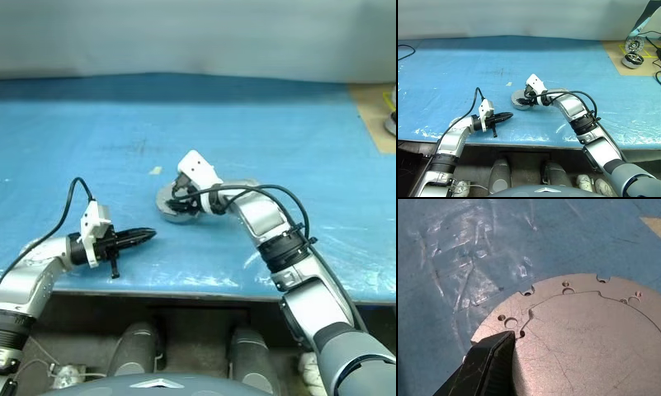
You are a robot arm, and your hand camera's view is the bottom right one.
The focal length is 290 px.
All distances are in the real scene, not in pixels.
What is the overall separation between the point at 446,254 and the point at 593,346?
0.437 ft

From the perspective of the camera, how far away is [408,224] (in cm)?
21.6

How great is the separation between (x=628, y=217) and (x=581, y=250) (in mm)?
43

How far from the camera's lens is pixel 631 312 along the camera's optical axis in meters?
0.101

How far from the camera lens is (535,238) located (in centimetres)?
19.0

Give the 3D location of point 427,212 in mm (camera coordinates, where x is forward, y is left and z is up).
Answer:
(220, 75, 63)

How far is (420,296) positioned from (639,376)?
138mm

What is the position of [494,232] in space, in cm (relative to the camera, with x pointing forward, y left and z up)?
(19.8, 2.3, 4.4)

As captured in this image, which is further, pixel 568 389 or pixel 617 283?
pixel 617 283

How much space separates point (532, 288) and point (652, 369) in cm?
5.9

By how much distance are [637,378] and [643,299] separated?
3.8cm

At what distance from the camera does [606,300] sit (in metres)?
0.105

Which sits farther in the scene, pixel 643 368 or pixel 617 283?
pixel 617 283

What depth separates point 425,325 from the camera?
16.7 centimetres

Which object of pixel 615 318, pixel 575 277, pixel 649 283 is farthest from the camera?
pixel 649 283

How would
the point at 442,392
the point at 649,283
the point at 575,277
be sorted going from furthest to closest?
the point at 649,283 → the point at 575,277 → the point at 442,392

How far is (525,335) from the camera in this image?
10.1cm

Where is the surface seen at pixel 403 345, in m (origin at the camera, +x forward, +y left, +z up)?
(0.162, 0.068, -0.027)

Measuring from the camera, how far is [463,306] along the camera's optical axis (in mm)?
170

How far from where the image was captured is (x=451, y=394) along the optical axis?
0.227ft

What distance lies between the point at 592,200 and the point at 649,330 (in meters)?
0.134

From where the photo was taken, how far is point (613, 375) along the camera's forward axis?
0.280ft
